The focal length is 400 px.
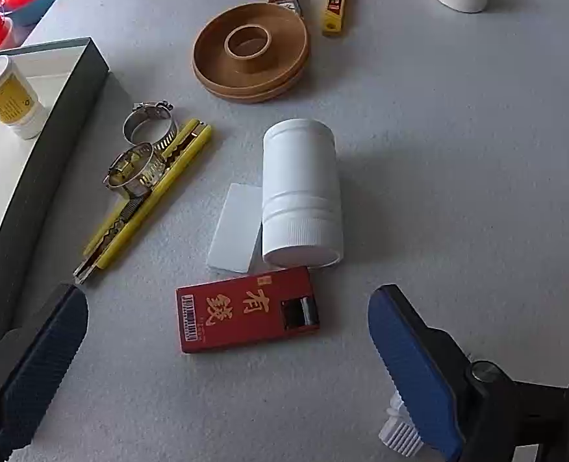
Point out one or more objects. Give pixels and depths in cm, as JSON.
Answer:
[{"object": "red card box", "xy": [247, 307], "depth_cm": 19.2}]

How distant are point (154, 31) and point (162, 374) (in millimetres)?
268

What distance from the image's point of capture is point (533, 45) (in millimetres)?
259

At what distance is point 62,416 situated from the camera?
0.181m

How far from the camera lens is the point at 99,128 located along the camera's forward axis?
256mm

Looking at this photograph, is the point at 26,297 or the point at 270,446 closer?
the point at 270,446

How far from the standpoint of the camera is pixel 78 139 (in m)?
0.253

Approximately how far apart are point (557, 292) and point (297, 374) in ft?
0.500

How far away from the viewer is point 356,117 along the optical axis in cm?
24.3

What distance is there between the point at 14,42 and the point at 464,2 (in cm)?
148.8

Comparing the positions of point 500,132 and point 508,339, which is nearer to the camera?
point 508,339

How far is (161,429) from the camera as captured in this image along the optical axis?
17.9cm

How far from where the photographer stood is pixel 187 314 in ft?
0.631

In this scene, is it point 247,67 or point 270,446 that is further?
point 247,67

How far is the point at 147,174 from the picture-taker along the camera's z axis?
21.5 cm

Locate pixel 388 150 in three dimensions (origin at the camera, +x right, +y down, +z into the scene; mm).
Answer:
(63, -47, 232)

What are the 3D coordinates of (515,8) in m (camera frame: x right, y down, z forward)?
(0.219, -0.189, 0.278)

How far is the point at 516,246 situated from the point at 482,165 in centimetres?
5.4
